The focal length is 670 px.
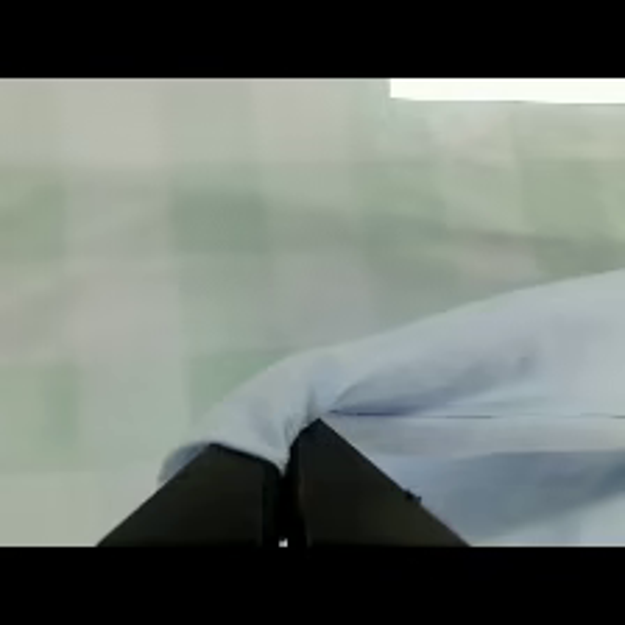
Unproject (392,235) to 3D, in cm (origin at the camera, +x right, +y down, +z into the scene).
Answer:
(4.3, -3.7, 28.6)

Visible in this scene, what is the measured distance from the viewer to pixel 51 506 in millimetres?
236

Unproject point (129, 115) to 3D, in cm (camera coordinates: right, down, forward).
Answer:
(-6.7, -8.6, 27.7)

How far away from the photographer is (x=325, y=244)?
0.917 ft

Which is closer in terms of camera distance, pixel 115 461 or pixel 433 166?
pixel 115 461

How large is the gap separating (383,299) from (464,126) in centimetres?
9.4

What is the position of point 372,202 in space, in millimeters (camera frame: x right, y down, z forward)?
(35, -52, 289)

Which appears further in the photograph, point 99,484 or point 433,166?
point 433,166

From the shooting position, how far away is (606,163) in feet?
1.034

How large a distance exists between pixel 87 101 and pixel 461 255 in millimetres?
169

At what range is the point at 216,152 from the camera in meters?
0.281

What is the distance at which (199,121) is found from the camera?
28.3 cm

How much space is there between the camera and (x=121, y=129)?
0.274 meters

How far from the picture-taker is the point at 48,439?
9.48 inches

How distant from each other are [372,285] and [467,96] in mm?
107

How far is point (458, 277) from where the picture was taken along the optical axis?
0.287 m

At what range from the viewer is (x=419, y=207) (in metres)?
0.292

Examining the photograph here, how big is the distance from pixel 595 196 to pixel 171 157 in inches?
7.63

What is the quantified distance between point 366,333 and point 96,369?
4.21 inches

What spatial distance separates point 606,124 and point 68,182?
24.8 cm

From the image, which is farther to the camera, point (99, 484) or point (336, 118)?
point (336, 118)
